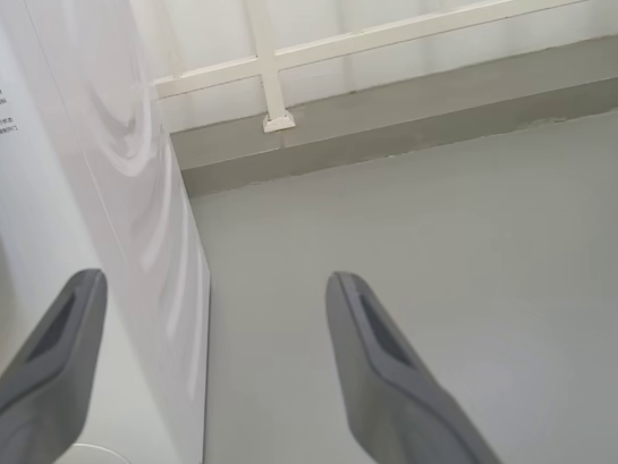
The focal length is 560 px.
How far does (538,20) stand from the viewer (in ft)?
4.831

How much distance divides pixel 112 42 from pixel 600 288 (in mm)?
724

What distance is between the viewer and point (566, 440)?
64.4 cm

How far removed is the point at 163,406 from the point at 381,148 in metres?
0.911

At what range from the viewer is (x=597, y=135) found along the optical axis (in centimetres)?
124.2

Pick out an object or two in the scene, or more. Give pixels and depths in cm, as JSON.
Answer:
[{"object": "white railing", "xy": [439, 15], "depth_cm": 134.8}]

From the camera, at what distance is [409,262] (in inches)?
37.79

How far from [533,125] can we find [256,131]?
2.016ft

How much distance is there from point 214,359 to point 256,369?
2.78 inches

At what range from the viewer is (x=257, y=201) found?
1.236 metres

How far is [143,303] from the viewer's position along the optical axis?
527 mm

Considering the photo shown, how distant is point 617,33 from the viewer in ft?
5.012

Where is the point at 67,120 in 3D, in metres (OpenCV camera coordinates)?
(-0.192, -0.089, 0.414)

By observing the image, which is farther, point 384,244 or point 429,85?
point 429,85

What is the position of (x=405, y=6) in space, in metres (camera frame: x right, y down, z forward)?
(0.212, -0.524, 1.360)

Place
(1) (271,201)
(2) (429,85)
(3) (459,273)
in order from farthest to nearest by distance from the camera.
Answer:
1. (2) (429,85)
2. (1) (271,201)
3. (3) (459,273)

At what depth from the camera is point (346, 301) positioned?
0.341 ft

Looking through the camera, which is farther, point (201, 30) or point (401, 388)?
point (201, 30)
